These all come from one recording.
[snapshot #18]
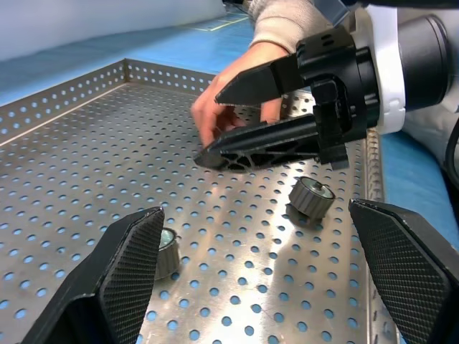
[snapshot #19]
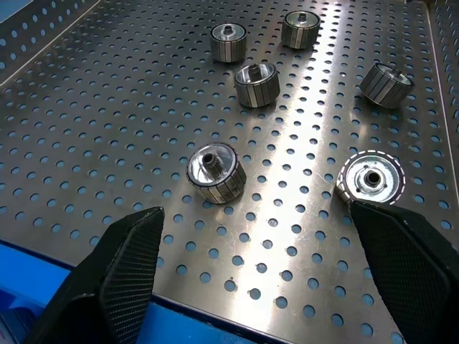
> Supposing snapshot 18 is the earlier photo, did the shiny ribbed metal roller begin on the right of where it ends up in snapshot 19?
No.
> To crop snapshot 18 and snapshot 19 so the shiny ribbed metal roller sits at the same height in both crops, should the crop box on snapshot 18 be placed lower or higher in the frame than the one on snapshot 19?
Lower.
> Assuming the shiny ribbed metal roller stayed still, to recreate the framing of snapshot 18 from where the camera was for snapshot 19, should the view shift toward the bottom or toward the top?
Toward the top.
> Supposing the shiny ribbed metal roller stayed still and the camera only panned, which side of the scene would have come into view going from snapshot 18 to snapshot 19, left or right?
Left.
